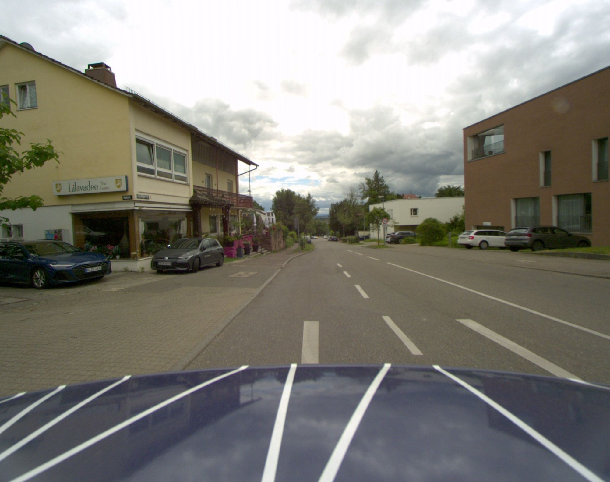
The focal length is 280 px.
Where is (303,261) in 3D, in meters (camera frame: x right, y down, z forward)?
(-0.18, 1.26, 17.51)

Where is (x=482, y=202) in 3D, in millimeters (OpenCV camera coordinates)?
(16243, -3619, 26058)

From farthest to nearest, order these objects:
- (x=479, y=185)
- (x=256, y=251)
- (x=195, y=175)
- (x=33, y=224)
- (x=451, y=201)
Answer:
(x=451, y=201) → (x=479, y=185) → (x=256, y=251) → (x=195, y=175) → (x=33, y=224)

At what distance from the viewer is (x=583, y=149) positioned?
18.0 m

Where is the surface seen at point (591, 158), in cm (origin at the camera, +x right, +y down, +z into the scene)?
(1774, -516, 1773)

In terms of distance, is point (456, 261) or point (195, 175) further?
point (195, 175)

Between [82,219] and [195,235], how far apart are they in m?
5.12

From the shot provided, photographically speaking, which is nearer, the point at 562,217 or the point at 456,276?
the point at 456,276

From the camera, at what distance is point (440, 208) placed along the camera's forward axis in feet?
165

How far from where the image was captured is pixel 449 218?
5030 cm

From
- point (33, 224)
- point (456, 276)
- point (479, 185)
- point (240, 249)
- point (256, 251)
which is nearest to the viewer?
point (456, 276)

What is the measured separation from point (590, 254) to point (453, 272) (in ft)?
21.7

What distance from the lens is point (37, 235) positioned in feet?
38.3

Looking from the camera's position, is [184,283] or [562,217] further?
[562,217]

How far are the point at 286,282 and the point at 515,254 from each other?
14237 millimetres

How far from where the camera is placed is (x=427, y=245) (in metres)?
28.3

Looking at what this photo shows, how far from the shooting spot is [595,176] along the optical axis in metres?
17.7

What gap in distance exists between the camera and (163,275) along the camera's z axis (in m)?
11.4

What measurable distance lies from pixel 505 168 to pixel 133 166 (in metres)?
26.9

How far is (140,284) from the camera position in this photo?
30.8ft

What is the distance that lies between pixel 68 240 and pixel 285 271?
9.38m

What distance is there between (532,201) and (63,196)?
29841 mm

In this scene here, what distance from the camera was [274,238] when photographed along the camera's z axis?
27332 mm
